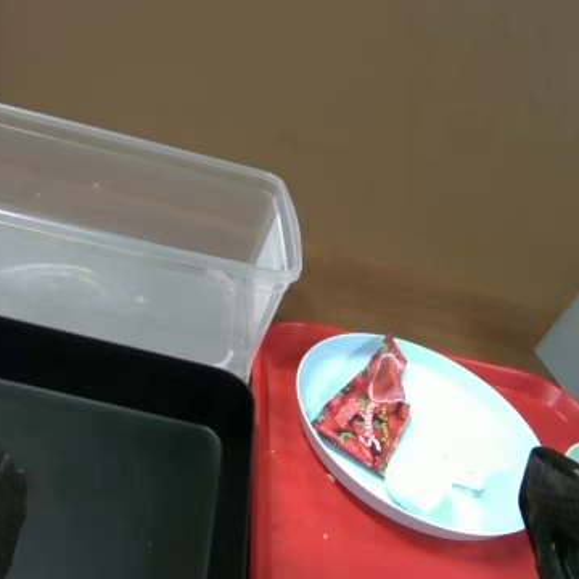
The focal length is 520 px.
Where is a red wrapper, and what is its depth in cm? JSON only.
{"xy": [362, 418], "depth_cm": 36.0}
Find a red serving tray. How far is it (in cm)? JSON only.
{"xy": [320, 536], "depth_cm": 28.3}
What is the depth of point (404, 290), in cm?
59.1
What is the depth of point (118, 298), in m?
0.33
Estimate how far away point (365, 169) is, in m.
0.59
